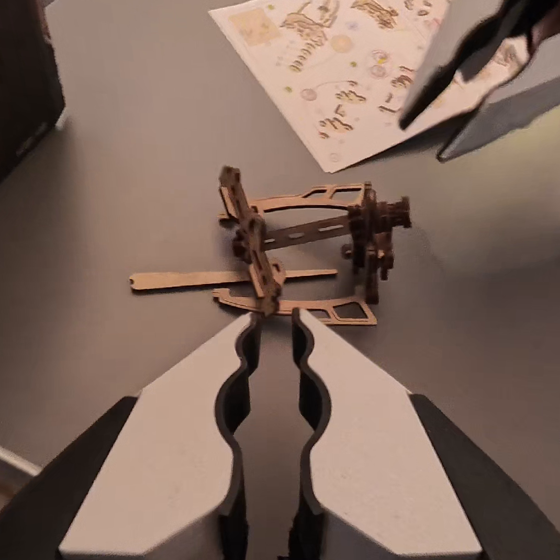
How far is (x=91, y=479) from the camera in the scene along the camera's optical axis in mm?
70

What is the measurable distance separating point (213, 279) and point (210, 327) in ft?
0.080

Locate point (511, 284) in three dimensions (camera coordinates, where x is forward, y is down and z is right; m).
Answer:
(0.264, 0.006, 0.142)

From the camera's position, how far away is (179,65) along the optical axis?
0.282m

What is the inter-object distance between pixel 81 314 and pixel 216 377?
0.114 metres

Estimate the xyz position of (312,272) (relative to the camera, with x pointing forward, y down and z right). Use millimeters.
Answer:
(226, -1, 16)

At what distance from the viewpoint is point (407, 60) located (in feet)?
1.065

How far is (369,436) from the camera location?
8.0 centimetres

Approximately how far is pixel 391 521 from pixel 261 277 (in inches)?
5.55

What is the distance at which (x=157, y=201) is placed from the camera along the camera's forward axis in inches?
8.96

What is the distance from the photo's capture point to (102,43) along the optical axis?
0.274 m

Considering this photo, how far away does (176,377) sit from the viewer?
9.9 cm

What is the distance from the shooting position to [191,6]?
0.313m

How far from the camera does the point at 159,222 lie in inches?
8.74

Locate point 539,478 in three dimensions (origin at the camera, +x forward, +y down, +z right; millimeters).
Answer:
(202, 103, 133)

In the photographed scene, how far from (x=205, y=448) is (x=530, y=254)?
274 millimetres
